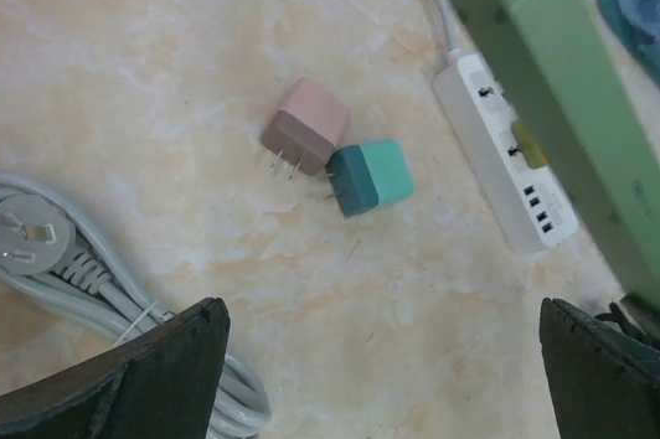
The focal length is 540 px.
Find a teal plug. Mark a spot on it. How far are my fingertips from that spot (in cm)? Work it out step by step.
Where the fingertips would meet: pixel (382, 312), depth ≈ 14.9 cm
Teal plug: pixel (369, 176), depth ≈ 33.7 cm
Ahead = object depth - fingertip depth = 33.7 - 14.9 = 18.8 cm
Right of the fingertips ≈ -0.8 cm
Down from the fingertips ≈ -6.1 cm
Straight-line distance = √(ahead² + right² + down²) = √(18.8² + (-0.8)² + (-6.1)²) = 19.8 cm
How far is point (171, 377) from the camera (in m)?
0.11
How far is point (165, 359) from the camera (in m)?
0.11
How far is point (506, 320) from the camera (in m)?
0.40
